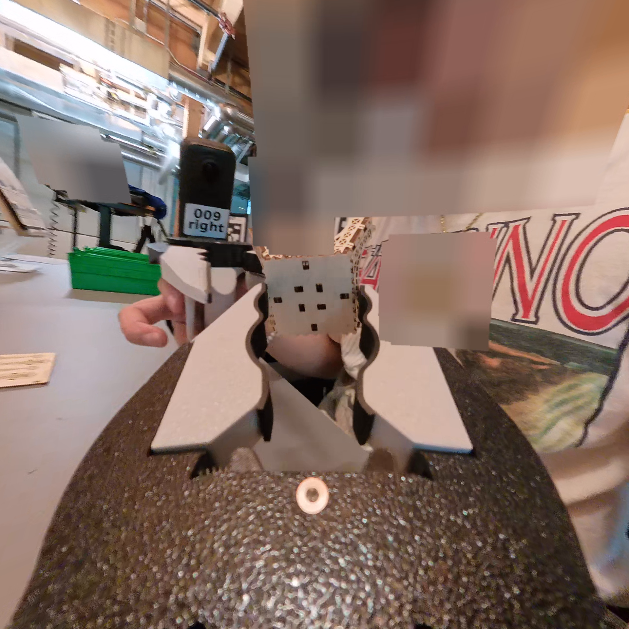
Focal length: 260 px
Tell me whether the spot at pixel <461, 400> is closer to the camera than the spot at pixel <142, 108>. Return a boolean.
True
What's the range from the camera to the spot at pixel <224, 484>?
Around 5cm
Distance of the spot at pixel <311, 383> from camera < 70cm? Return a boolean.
True
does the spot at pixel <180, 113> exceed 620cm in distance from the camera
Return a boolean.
False
